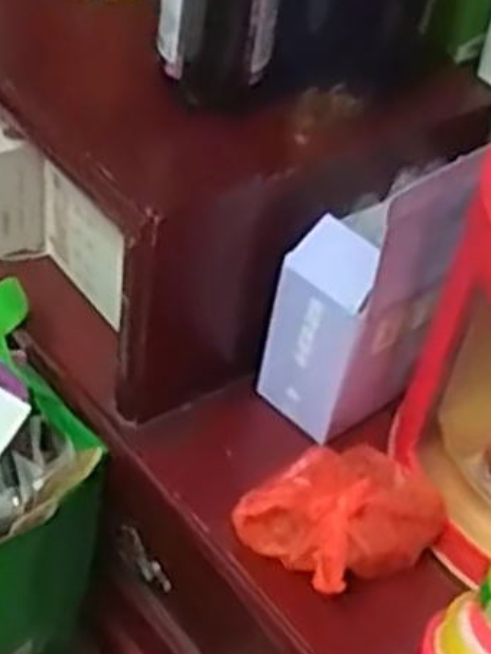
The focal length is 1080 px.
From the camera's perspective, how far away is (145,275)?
0.66m

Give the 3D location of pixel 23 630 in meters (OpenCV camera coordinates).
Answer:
(-0.154, 0.211, 0.738)

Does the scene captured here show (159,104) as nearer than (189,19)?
No

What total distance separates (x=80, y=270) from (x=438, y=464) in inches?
11.77

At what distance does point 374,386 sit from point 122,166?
23.1 cm

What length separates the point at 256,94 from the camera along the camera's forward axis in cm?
69.4

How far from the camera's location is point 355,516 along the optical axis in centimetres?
61.9

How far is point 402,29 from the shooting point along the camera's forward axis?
684mm

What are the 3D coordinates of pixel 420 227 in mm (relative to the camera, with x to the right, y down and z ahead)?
(101, -57, 641)

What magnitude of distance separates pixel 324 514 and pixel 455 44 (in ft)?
1.18

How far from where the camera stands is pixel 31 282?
2.727ft

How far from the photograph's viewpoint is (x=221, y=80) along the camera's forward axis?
2.257 feet

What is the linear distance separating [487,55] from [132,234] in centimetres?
29.7

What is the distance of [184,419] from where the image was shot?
73.5cm

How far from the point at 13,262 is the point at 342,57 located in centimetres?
29.6

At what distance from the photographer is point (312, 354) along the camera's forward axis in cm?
69.5

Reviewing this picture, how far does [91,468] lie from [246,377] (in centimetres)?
12.6

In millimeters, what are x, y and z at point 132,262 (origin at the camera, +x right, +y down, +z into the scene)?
(-68, -38, 648)

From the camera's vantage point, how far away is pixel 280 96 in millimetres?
695
